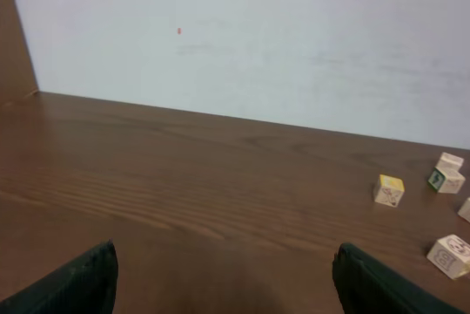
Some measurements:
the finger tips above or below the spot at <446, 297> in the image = above
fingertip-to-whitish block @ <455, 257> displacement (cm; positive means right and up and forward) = (23.6, -14.7, 14.3)
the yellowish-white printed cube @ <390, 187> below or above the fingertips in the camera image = above
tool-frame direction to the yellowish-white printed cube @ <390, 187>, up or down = down
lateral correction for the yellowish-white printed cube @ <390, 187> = right
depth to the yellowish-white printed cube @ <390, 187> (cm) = 38.4
